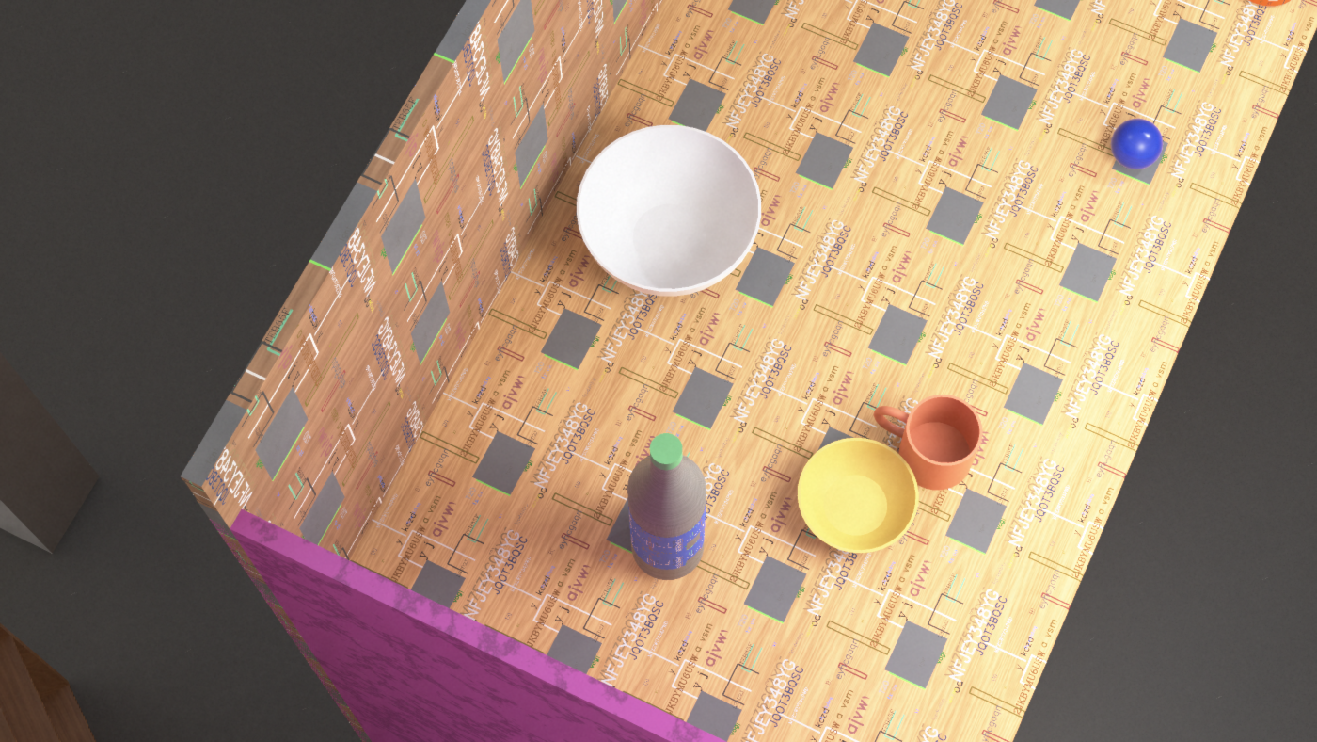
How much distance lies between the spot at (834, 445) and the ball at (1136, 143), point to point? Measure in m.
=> 0.49 m.
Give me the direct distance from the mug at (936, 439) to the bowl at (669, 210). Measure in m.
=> 0.39 m.
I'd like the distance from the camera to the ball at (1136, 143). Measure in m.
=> 2.29 m.
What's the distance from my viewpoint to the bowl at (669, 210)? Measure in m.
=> 2.32 m.
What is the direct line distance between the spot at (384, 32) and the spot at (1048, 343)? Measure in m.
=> 1.55 m.
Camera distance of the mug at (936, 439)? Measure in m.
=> 2.21 m.
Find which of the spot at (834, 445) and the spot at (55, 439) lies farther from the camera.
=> The spot at (55, 439).
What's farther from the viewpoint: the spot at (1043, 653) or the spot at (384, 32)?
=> The spot at (384, 32).
